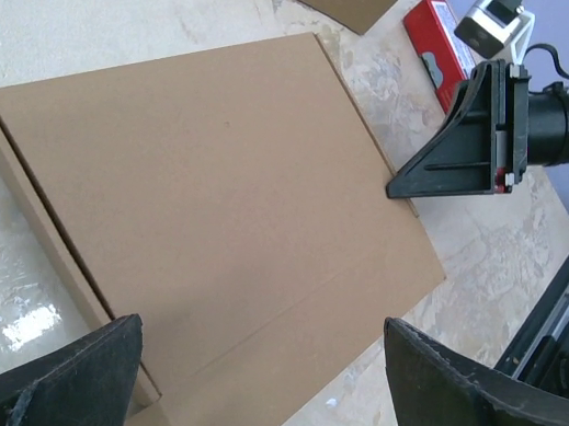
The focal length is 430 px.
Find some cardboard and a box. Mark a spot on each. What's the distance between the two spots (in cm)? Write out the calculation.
Cardboard: pixel (197, 192), depth ≈ 26.3 cm
Box: pixel (429, 22), depth ≈ 51.4 cm
Gap in the image plane ≈ 33.5 cm
Depth gap = 51.4 - 26.3 = 25.1 cm
Total distance = √(gap in the image plane² + depth gap²) = √(33.5² + 25.1²) = 41.9 cm
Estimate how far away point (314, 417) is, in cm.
33.5
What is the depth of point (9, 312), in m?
0.250
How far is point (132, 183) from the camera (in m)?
0.243
